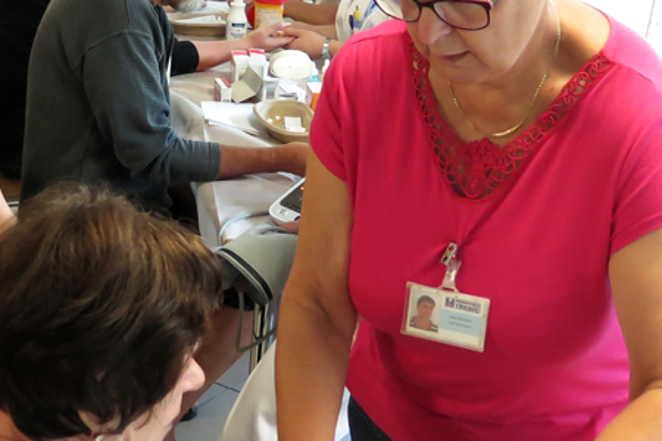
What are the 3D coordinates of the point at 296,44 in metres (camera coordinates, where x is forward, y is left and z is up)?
(3.74, 0.11, 0.58)

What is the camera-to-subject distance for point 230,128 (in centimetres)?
302

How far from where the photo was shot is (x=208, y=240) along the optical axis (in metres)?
2.62

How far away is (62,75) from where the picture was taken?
109 inches

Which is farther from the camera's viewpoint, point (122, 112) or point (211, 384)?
point (211, 384)

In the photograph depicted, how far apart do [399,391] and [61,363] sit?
54cm

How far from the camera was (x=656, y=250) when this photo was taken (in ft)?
3.93

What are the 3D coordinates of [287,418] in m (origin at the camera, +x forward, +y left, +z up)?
(1.44, 0.06, -0.25)

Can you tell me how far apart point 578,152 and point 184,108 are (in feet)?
7.15

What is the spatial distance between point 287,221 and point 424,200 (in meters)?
1.10

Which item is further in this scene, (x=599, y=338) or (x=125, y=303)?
(x=599, y=338)

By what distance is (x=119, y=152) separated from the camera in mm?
2741

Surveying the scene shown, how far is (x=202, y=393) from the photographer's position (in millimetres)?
3255

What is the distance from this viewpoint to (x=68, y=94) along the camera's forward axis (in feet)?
9.13

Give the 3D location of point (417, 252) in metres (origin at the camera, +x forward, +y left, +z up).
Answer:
(1.36, -0.10, -0.04)

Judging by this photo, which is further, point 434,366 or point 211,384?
point 211,384

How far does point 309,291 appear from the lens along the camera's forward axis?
4.87ft

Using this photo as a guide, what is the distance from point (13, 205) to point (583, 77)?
8.38 ft

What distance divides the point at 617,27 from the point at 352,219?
0.40 metres

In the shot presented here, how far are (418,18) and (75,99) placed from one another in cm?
171

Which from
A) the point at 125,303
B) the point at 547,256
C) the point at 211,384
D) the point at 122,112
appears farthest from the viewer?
the point at 211,384

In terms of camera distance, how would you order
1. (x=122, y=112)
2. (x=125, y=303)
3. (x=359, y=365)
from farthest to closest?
(x=122, y=112), (x=359, y=365), (x=125, y=303)

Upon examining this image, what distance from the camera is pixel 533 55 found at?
1.31 meters
